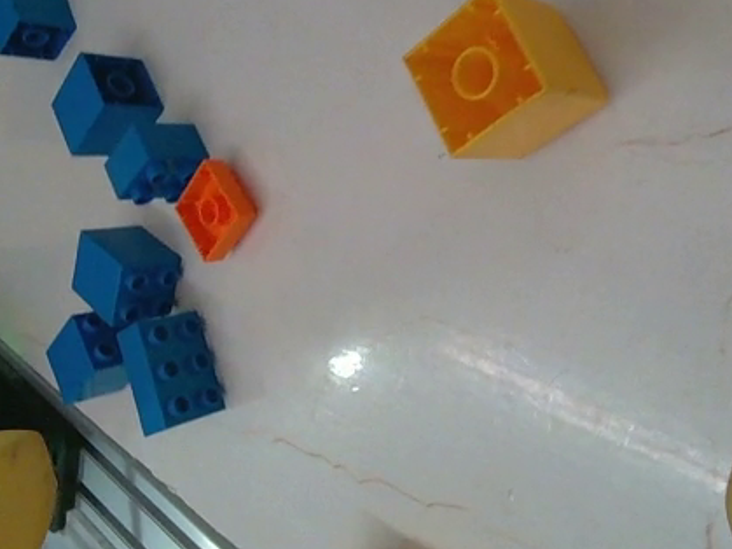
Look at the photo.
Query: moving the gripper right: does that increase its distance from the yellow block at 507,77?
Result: Nope.
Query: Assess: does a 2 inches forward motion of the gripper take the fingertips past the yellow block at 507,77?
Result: Nope.
